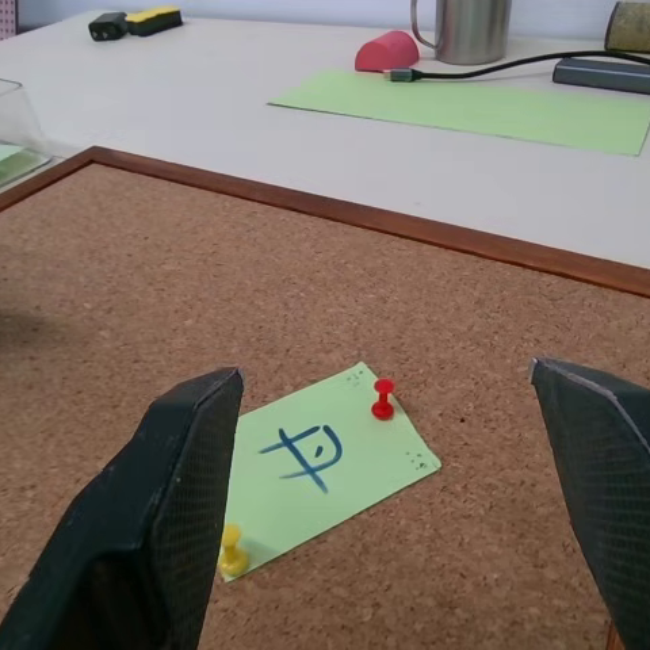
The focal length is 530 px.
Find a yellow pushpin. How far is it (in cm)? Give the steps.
Location: (233, 558)
Edge pixels: (232, 575), (238, 527)
Size in the image = sqrt((238 - 232)^2 + (575 - 527)^2) = 48 px
True size ≈ 1.3 cm
Distance from the camera = focal length * true size / size in the image = 530 * 1.3 / 48 = 14.4 cm
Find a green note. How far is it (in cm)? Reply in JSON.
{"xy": [570, 118], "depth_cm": 39.2}
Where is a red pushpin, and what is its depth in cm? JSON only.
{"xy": [381, 409], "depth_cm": 18.2}
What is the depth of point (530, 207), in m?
0.296
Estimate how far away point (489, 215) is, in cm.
29.2
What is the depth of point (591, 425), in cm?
8.1
